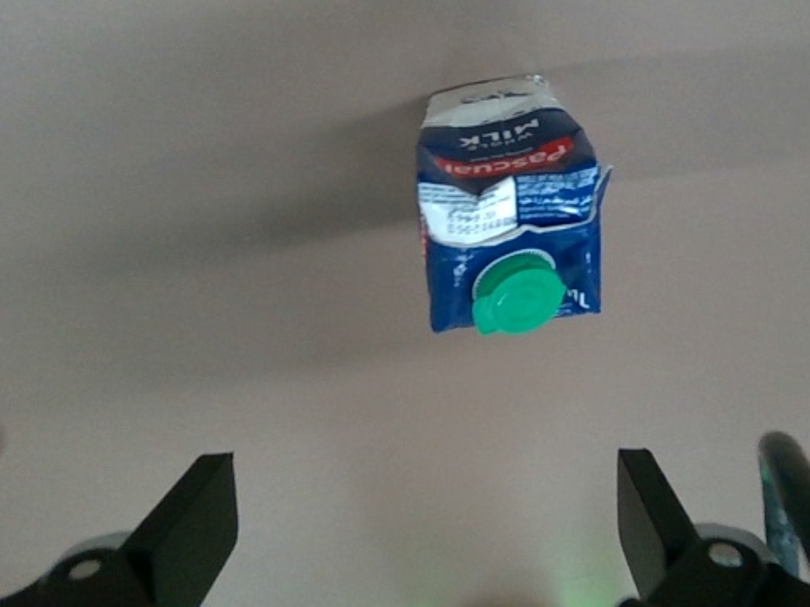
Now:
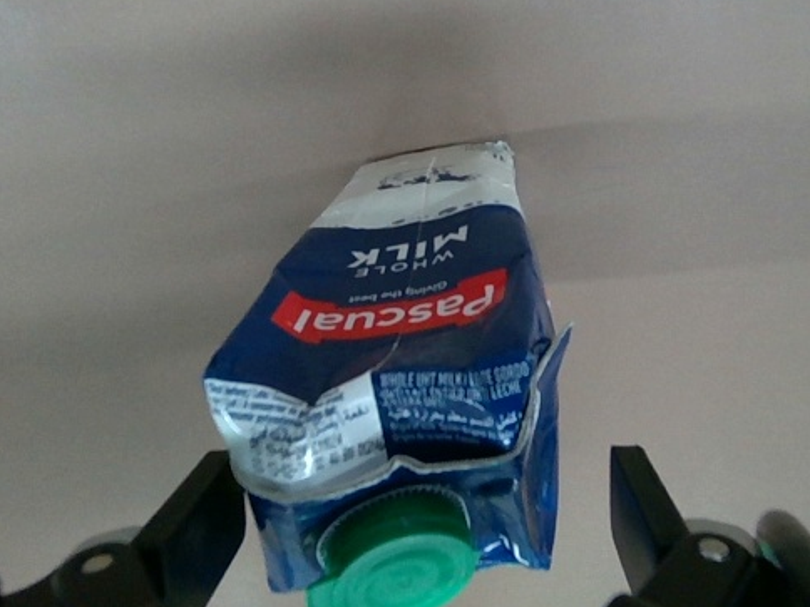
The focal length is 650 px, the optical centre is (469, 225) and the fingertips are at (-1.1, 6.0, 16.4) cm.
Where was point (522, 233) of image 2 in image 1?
[574, 120]
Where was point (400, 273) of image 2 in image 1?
[498, 146]
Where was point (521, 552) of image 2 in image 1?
[585, 299]
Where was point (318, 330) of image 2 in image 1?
[459, 173]
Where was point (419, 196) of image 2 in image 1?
[495, 106]
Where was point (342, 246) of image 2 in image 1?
[452, 136]
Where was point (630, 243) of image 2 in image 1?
[643, 152]
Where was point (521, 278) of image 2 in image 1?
[581, 139]
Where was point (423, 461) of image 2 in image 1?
[538, 226]
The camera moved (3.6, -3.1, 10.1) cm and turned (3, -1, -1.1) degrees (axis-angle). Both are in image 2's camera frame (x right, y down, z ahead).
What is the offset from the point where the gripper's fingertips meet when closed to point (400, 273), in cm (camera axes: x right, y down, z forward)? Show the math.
Same point in image 1: (498, 146)
Lens distortion: small
With the camera's turn undone = (498, 146) rotated by (-3, 1, 1.1) degrees = (510, 181)
Disparity in x = 510 - 400 = 110 px
Pixels from centre = 510 - 469 = 41 px
Depth = (focal length × move right - pixels from centre × move ahead) / disparity = (650 × 3.6 - 41 × 10.1) / 110 = (2340 - 414.1) / 110 = 1925.9 / 110 = 17.5 cm
Right of the camera = (x - centre x) × depth / focal length = (400 - 469) × 17.5 / 650 = -1.9 cm
Down from the camera = (y - centre y) × depth / focal length = (273 - 225) × 17.5 / 650 = 1.3 cm
From the fingertips = (right, down, depth) - fingertips = (-1.9, 1.3, 17.5) - (-1.1, 6.0, 16.4) = (-0.8, -4.7, 1.1) cm
Between the fingers? no
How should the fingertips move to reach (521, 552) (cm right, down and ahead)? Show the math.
Same point in image 1: (585, 299)
Lens distortion: small
With the camera's turn undone = (585, 299) rotated by (-3, 1, 1.1) degrees = (596, 336)
Disparity in y = 336 - 552 = -216 px
Pixels from centre = 336 - 225 = 111 px
Depth = (focal length × move down - pixels from centre × move ahead) / disparity = (650 × (-3.1) - 111 × 10.1) / (-216) = (-2015 - 1121.1) / (-216) = -3136.1 / (-216) = 14.5 cm
Right of the camera = (x - centre x) × depth / focal length = (521 - 469) × 14.5 / 650 = 1.2 cm
Down from the camera = (y - centre y) × depth / focal length = (552 - 225) × 14.5 / 650 = 7.3 cm
From the fingertips = (right, down, depth) - fingertips = (1.2, 7.3, 14.5) - (-1.1, 6.0, 16.4) = (2.3, 1.3, -1.9) cm
Between the fingers? maybe
